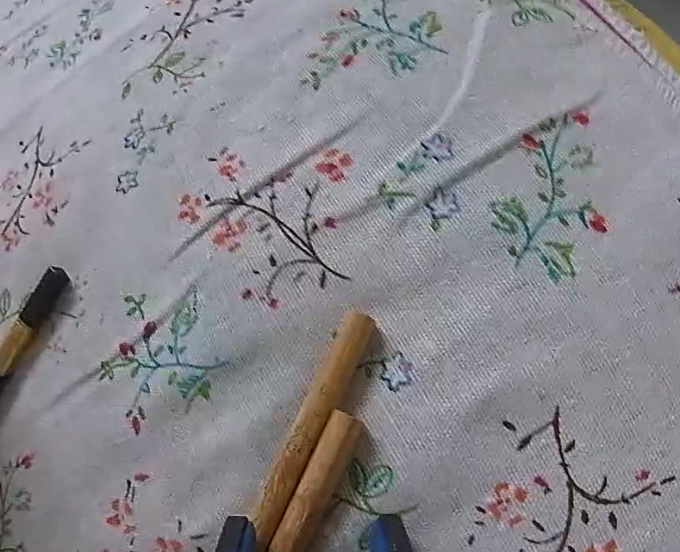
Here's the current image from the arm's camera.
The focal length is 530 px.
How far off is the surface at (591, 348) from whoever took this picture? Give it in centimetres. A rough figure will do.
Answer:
The camera is 12 cm from the surface at (591, 348).
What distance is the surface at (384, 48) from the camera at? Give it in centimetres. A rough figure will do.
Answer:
The depth is 16 cm.
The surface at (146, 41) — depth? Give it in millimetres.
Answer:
The surface at (146, 41) sits about 191 mm away.
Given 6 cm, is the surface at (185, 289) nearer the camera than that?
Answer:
no
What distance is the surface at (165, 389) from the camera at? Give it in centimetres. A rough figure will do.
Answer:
Looks like 14 cm.
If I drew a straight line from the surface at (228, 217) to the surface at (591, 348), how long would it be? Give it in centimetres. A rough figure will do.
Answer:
10 cm
